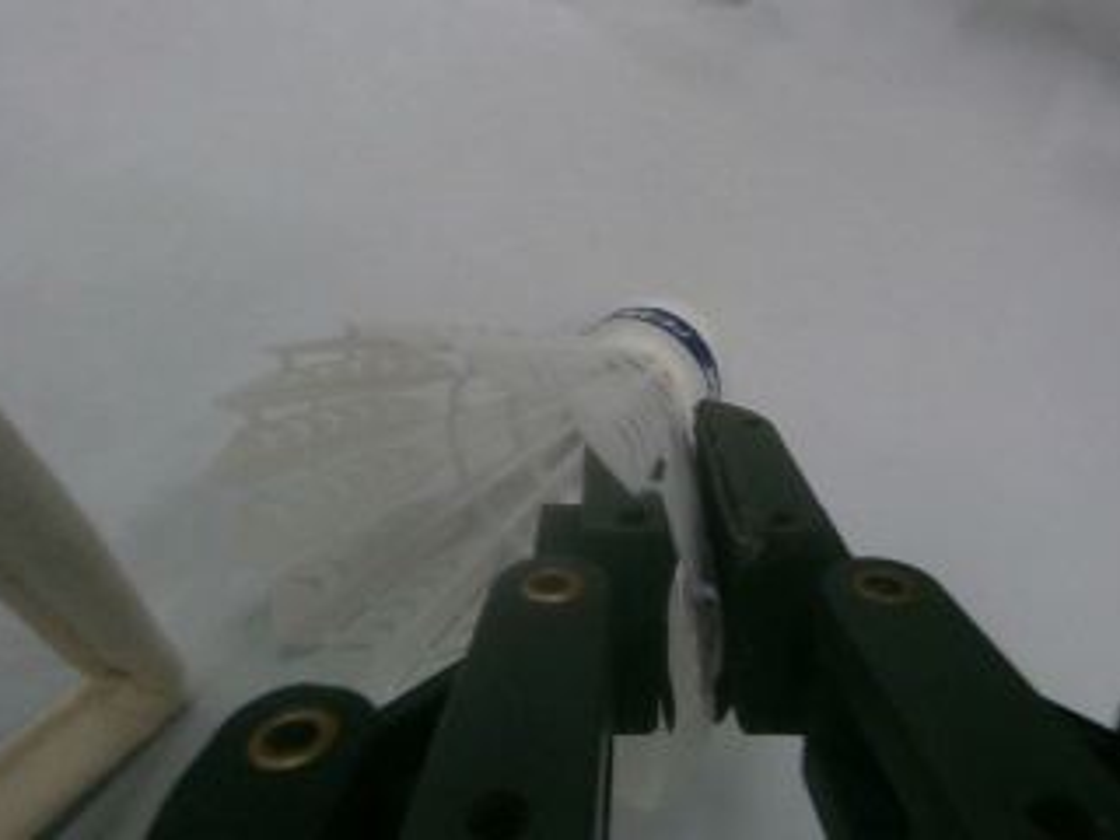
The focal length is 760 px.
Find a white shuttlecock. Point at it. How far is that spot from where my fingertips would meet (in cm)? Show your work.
Where the fingertips would meet: at (664, 470), depth ≈ 11.4 cm
White shuttlecock: at (400, 456), depth ≈ 11.5 cm
Forward = object depth - fingertip depth = 11.5 - 11.4 = 0.1 cm
Right of the fingertips ≈ -4.0 cm
Down from the fingertips ≈ -0.2 cm
Straight-line distance = sqrt(forward^2 + right^2 + down^2) = sqrt(0.1^2 + (-4.0)^2 + (-0.2)^2) = 4.0 cm
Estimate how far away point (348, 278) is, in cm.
14.9
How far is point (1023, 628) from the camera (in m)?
0.144
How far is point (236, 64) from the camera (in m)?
0.176
